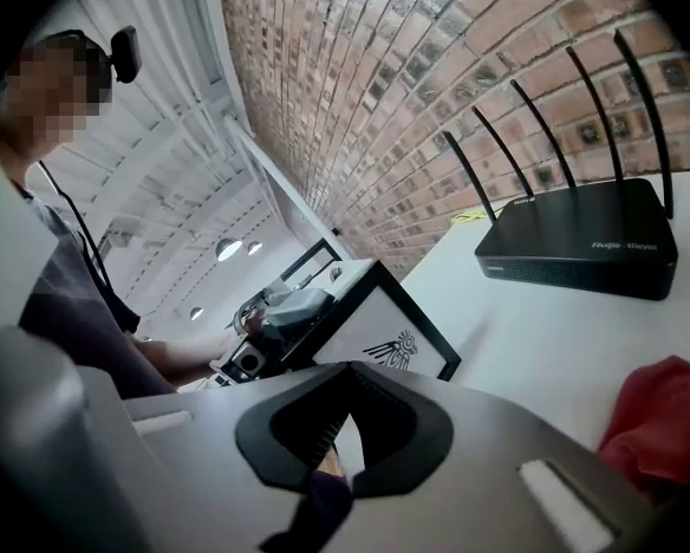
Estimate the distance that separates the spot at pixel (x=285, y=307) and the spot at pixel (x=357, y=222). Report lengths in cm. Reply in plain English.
I'd say 118 cm.
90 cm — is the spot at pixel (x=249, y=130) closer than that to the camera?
nope
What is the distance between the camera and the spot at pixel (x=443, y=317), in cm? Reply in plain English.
It's roughly 24 cm from the lens.
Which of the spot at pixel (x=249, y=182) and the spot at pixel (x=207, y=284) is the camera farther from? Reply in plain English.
That would be the spot at pixel (x=207, y=284).
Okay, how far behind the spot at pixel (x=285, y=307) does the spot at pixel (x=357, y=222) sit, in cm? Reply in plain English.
109 cm more distance.
